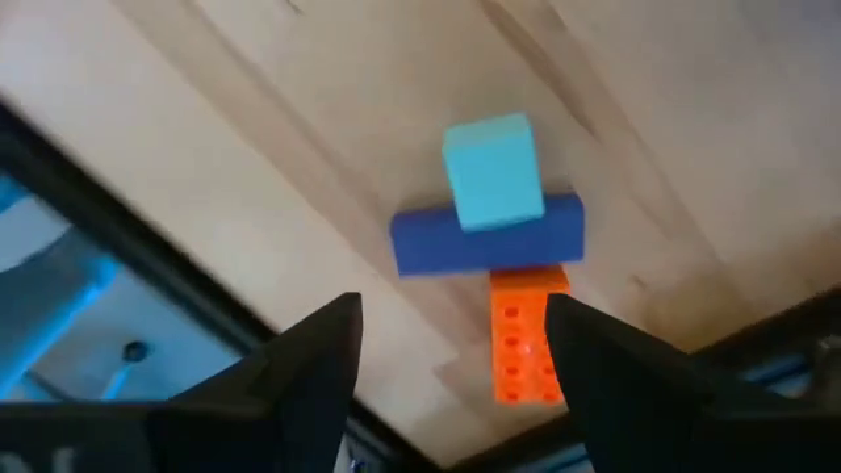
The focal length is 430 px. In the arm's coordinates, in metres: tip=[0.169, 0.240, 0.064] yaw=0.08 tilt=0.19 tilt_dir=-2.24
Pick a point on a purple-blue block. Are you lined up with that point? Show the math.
Purple-blue block: pixel (436, 250)
Where the gripper would land: (466, 221)
Offset right in the picture ≈ -0.010 m
Offset up in the picture ≈ -0.017 m
Picture right, in the arm's axes = (cos(yaw), sin(yaw)) = (cos(0.08), sin(0.08)) = (0.997, 0.080)
Picture up, in the arm's axes = (-sin(yaw), cos(yaw)) = (-0.080, 0.997)
Move = offset right × picture right + offset up × picture up = -0.010 × (0.997, 0.080) + (-0.017) × (-0.080, 0.997) = (-0.009, -0.018) m
Goal = tip + move = (0.169, 0.240) + (-0.009, -0.018) = (0.160, 0.222) m
Distance to move = √((-0.009)² + (-0.018)²) = 0.02012 m
Lined up (within 0.02 m)? 0.02012 ≥ 0.02, so no
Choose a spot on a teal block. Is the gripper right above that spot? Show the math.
Teal block: pixel (489, 145)
Where the gripper would land: (466, 221)
Offset right in the picture ≈ 0.006 m
Offset up in the picture ≈ 0.028 m
Picture right, in the arm's axes = (cos(yaw), sin(yaw)) = (cos(0.08), sin(0.08)) = (0.997, 0.080)
Picture up, in the arm's axes = (-sin(yaw), cos(yaw)) = (-0.080, 0.997)
Move = offset right × picture right + offset up × picture up = 0.006 × (0.997, 0.080) + 0.028 × (-0.080, 0.997) = (0.004, 0.028) m
Goal = tip + move = (0.169, 0.240) + (0.004, 0.028) = (0.173, 0.268) m
Distance to move = √(0.004² + 0.028²) = 0.028 m
Lined up (within 0.02 m)? 0.028 ≥ 0.02, so no
